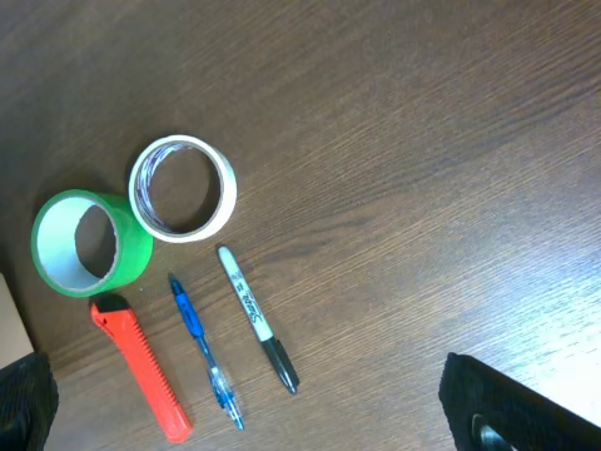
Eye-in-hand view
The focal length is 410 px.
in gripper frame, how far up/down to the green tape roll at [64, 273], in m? It's 0.117 m down in the gripper's frame.
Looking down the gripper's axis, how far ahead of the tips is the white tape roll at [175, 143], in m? 0.273 m forward.
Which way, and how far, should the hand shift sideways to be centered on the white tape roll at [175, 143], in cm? It comes to 6.7 cm to the left.
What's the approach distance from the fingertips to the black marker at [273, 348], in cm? Roughly 19.5 cm.
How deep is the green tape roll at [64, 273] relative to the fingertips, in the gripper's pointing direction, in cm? Approx. 23.4 cm.
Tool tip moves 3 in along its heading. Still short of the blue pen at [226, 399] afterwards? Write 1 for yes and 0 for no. 1
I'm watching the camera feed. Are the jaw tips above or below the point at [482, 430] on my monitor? In the photo, the jaw tips are above the point at [482, 430].
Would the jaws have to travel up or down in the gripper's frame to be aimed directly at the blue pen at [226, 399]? In gripper coordinates, the vertical direction toward the blue pen at [226, 399] is down.
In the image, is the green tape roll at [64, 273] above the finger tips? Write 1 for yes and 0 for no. 1.
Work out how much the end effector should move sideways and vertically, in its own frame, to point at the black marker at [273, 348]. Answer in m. It's 0.017 m to the right and 0.166 m down in the gripper's frame.
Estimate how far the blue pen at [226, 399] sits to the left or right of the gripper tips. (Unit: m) 0.024 m to the left.
